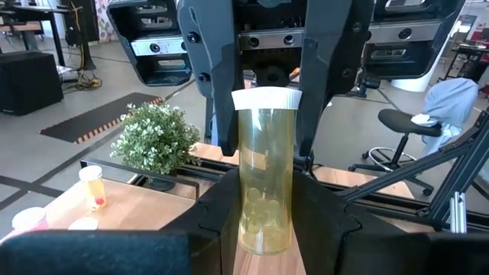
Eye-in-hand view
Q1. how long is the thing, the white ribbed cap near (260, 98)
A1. Roughly 2.7 centimeters

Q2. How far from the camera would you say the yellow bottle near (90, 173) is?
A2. Roughly 33.5 centimeters

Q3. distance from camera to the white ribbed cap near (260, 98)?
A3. Roughly 9.6 centimeters

